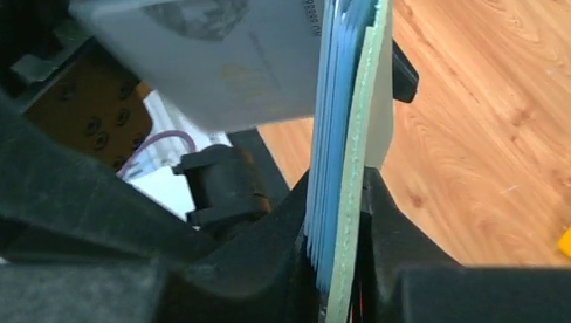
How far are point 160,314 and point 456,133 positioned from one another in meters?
0.576

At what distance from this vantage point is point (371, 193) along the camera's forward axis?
117 millimetres

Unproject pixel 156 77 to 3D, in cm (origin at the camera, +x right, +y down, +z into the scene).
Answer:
(-3.7, -2.5, 15.2)

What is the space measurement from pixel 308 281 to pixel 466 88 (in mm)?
556

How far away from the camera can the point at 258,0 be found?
11.9 cm

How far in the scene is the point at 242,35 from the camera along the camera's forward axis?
131mm

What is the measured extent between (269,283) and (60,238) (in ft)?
0.224

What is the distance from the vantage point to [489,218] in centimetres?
52.9

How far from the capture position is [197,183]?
1.450 ft

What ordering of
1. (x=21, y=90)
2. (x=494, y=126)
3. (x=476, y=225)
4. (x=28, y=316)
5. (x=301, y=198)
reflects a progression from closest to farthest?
(x=28, y=316) → (x=301, y=198) → (x=21, y=90) → (x=476, y=225) → (x=494, y=126)

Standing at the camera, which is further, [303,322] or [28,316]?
[303,322]

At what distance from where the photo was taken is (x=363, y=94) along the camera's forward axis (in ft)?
0.292

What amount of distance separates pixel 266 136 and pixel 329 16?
509 mm

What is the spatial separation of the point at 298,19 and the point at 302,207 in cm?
4.7

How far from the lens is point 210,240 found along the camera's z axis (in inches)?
5.41

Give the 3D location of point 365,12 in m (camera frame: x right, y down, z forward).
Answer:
(0.016, -0.029, 0.095)

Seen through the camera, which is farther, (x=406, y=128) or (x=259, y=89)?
(x=406, y=128)

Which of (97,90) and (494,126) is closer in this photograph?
(97,90)

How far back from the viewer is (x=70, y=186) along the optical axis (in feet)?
0.374

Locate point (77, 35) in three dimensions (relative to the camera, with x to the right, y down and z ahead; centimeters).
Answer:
(-5.5, -3.4, 14.2)

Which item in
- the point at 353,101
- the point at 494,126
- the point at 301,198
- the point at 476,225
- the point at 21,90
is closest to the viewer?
the point at 353,101

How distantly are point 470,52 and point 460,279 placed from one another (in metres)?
0.646

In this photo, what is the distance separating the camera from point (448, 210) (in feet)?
1.770
